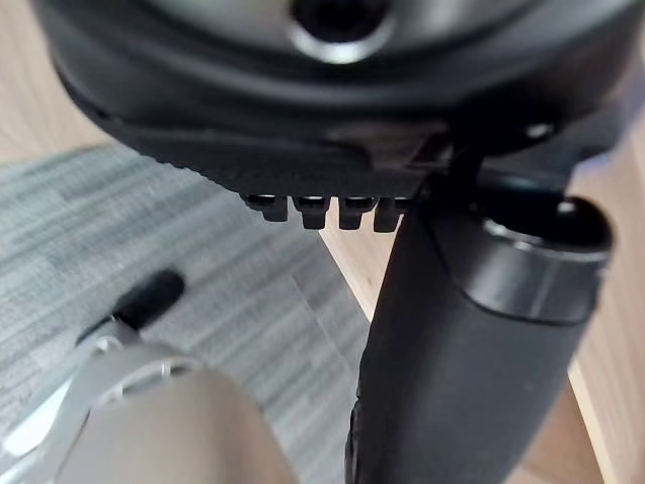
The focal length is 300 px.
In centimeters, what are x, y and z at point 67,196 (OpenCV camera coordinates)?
(-41.4, -7.2, 51.0)

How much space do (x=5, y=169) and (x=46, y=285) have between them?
0.185 metres

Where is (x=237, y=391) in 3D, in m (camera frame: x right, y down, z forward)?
(-0.048, 0.084, 0.168)

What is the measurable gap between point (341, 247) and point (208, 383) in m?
0.549

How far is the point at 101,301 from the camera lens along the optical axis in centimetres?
52.4

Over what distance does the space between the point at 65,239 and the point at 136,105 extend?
0.602 metres

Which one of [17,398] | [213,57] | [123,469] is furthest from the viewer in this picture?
[17,398]

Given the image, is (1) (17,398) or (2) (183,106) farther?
(1) (17,398)

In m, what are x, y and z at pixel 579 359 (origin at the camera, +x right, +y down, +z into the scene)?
(0.338, 0.155, 0.373)

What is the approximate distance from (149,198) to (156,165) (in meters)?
0.062

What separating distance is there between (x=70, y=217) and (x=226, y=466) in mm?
552

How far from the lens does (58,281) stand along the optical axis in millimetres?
500

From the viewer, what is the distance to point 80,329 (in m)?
0.508

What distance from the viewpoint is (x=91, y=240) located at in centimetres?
52.2

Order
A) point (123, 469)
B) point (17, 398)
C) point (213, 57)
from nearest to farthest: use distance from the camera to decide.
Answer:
point (213, 57), point (123, 469), point (17, 398)

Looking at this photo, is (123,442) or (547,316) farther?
(123,442)

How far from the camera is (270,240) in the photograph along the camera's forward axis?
2.170 feet

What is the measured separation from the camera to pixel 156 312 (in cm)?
55.7

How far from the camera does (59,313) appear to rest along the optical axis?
498mm

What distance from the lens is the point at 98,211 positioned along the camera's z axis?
52.8 centimetres

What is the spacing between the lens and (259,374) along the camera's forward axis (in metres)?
0.637

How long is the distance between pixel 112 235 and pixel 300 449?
1.938 feet

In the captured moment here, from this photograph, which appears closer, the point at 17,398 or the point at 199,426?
the point at 199,426
